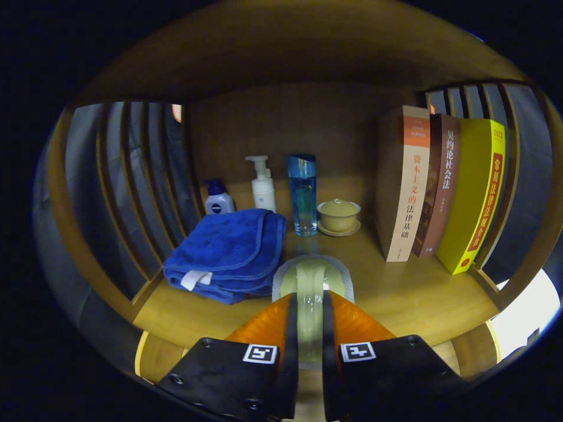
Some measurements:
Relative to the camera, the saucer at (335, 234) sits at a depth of 36.6 centimeters.
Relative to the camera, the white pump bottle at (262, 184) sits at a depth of 38.2 centimeters.
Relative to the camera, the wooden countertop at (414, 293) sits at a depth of 19.6 centimeters.
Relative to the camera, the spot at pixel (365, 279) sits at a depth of 24.7 centimeters.
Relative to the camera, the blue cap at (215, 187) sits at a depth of 40.1 centimeters.
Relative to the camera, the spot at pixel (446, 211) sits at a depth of 21.9 centimeters.
